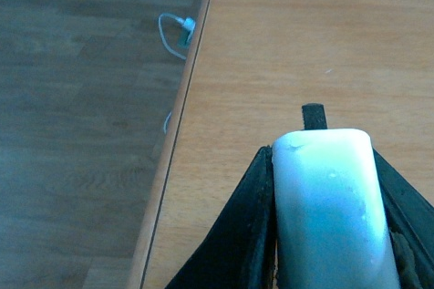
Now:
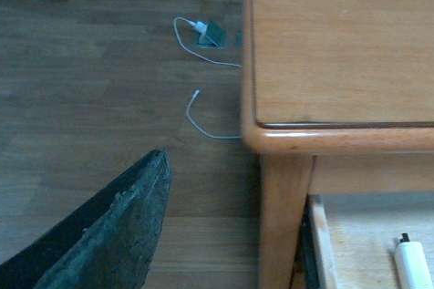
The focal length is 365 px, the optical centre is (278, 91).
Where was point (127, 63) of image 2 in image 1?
[105, 63]
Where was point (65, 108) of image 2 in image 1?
[28, 116]
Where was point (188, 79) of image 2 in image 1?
[169, 86]
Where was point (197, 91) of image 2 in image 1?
hidden
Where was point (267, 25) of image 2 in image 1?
[209, 98]
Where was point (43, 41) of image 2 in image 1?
[16, 33]
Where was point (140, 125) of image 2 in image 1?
[110, 140]
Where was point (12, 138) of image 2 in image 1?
out of view
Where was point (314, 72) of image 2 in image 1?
hidden
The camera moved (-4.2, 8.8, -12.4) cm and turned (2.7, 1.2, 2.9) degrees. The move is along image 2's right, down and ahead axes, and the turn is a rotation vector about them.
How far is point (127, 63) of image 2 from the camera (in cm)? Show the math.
In image 1: (105, 63)
Lens distortion: small
With the camera's turn undone = (105, 63) rotated by (-2.7, -1.2, -2.9) degrees = (95, 89)
Parallax in x = 95 - 127 = -32 px
Pixels from centre = 95 - 278 = -183 px
Depth = (focal length * move right - pixels from centre * move ahead) / parallax = (365 * (-4.2) - (-183) * (-12.4)) / (-32) = (-1533 - 2269.2) / (-32) = -3802.2 / (-32) = 118.8 cm
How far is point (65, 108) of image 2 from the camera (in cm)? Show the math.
In image 1: (28, 116)
Lens distortion: small
With the camera's turn undone = (28, 116) rotated by (-2.7, -1.2, -2.9) degrees = (17, 147)
Parallax in x = 17 - 65 = -48 px
Pixels from centre = 17 - 278 = -261 px
Depth = (focal length * move right - pixels from centre * move ahead) / parallax = (365 * (-4.2) - (-261) * (-12.4)) / (-48) = (-1533 - 3236.4) / (-48) = -4769.4 / (-48) = 99.4 cm
